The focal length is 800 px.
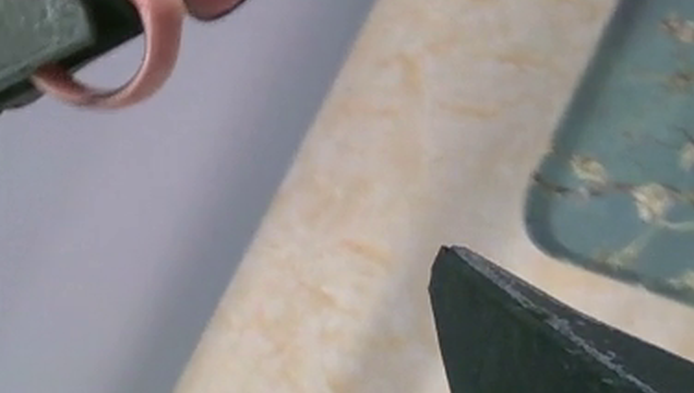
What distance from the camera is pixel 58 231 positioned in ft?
2.41

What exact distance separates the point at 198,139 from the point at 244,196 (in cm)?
8.7

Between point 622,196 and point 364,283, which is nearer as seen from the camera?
point 622,196

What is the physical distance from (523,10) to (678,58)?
156 millimetres

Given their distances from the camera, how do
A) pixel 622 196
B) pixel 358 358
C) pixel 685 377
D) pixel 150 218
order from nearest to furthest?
pixel 685 377 < pixel 622 196 < pixel 358 358 < pixel 150 218

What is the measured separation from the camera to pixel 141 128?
0.76m

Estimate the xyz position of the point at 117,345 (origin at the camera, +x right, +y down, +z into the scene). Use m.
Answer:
(-0.236, 0.154, 0.801)

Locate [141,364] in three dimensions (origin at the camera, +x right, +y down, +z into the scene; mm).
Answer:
(-217, 177, 825)

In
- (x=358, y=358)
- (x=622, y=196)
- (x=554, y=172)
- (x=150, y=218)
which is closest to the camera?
(x=622, y=196)

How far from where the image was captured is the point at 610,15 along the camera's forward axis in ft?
2.03

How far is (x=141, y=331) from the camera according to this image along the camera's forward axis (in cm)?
81.6

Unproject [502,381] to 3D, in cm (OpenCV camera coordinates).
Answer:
(2.2, 2.6, 12.1)

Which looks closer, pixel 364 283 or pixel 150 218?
pixel 364 283

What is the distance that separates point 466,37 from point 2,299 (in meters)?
0.49

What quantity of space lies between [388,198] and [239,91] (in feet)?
0.72

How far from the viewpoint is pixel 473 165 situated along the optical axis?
64.9cm

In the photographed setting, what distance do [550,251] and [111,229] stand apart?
42.0 centimetres

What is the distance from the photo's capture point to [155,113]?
76.7cm

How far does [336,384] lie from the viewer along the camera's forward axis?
2.125 feet

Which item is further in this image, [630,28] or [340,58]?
[340,58]

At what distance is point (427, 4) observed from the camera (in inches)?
30.37

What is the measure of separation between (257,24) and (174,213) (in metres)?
0.21

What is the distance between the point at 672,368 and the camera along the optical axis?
0.10m
